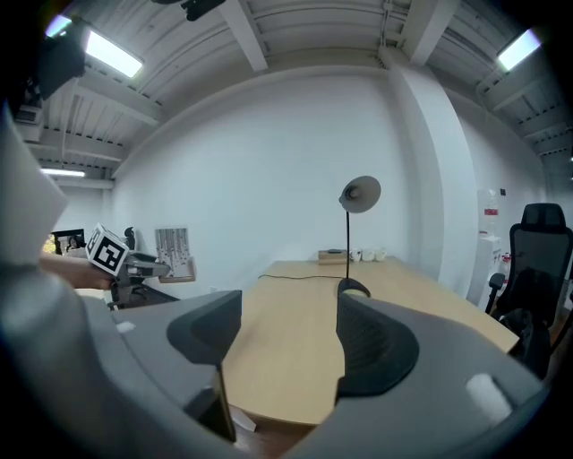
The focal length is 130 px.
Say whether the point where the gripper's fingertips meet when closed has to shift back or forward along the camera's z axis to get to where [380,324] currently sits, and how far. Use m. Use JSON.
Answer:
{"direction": "back", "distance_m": 0.057}

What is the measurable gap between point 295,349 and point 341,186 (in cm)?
103.3

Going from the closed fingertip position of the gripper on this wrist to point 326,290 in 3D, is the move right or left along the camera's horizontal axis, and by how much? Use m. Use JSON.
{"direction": "right", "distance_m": 0.188}

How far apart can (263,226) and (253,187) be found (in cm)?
34.8

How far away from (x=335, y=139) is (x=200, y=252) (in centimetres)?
170.8

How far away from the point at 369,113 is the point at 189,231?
85.29 inches

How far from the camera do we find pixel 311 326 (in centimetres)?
38.2

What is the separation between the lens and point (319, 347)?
296mm

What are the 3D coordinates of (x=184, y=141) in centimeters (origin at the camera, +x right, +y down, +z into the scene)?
(-128.8, -107.6, 127.2)

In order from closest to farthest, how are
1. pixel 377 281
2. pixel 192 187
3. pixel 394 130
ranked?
pixel 377 281 < pixel 394 130 < pixel 192 187

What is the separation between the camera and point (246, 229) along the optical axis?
118.4cm

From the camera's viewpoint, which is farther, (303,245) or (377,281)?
(303,245)

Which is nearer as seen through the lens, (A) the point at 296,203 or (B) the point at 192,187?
(A) the point at 296,203

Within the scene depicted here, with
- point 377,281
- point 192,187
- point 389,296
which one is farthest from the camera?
point 192,187

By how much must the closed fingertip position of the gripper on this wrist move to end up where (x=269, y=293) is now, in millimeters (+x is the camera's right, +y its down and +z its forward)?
(-83, 266, 509)

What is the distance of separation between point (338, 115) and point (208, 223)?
159.9cm

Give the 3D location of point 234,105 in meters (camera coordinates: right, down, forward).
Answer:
(-0.587, -1.323, 1.112)

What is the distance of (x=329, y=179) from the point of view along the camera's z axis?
100.9 centimetres

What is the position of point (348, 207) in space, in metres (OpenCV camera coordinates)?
(0.219, -0.073, 0.468)

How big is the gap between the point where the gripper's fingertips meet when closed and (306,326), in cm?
39.2

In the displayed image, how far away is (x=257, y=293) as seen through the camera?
61.9cm

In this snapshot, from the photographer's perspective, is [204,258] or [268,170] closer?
[268,170]

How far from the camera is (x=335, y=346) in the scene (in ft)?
0.950

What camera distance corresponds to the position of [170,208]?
138.7 cm

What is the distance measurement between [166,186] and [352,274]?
7.302 feet

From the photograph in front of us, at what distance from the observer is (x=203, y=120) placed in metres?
1.199

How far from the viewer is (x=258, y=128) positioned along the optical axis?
3.554 ft
